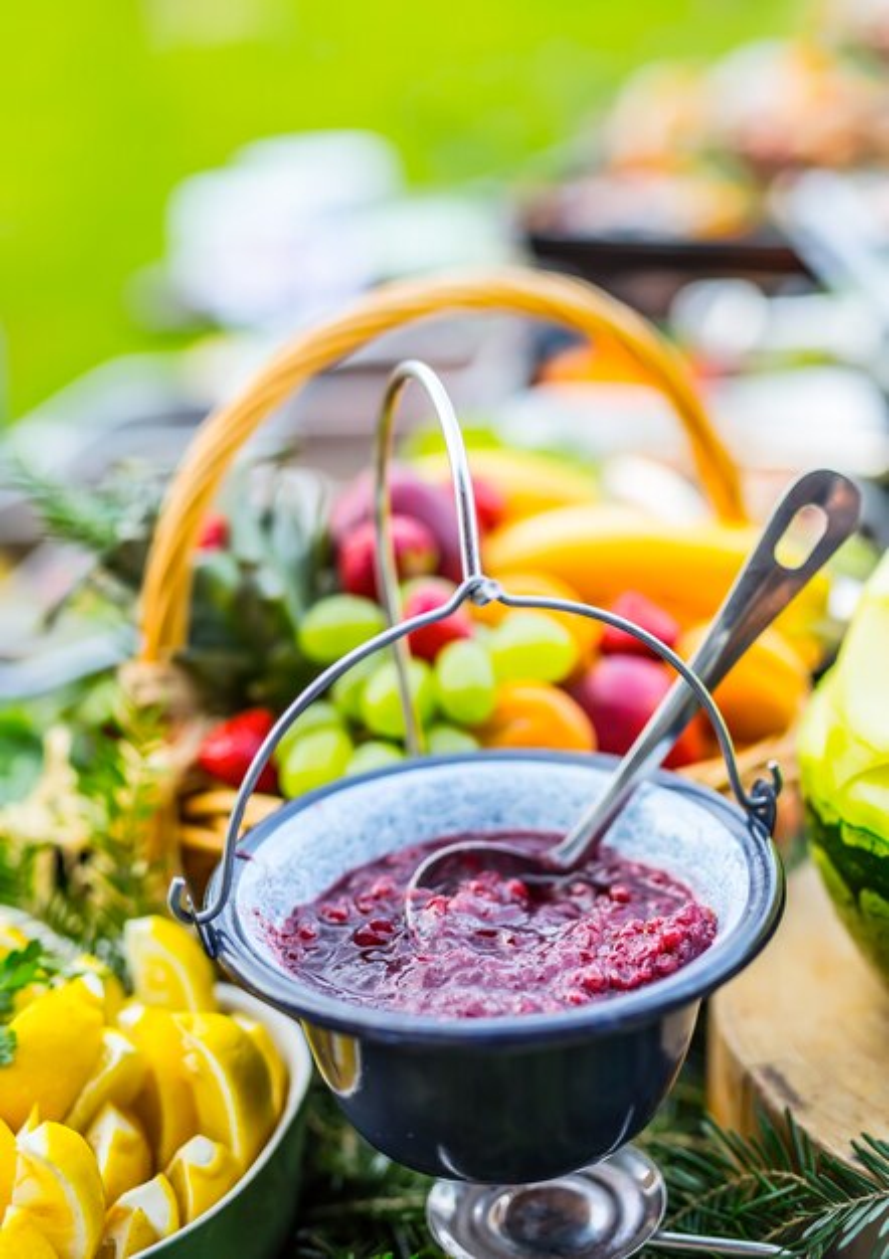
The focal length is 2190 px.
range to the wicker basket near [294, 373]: 0.786 metres
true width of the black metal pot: 0.147 metres
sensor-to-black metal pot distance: 0.585 metres
